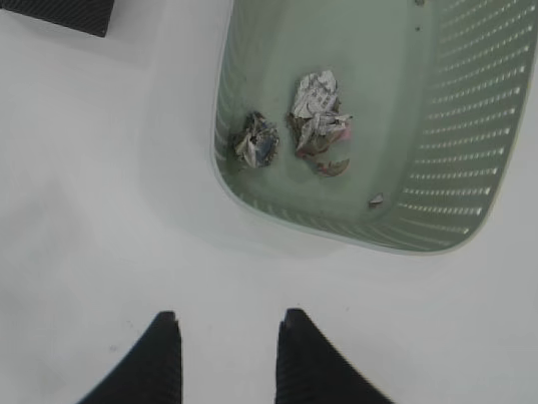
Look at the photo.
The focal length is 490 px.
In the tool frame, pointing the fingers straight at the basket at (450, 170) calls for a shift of 14 cm to the right and 2 cm down.
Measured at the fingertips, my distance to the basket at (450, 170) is 23 cm.
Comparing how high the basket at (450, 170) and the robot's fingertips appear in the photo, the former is higher.
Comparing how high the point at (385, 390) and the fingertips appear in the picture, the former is lower.
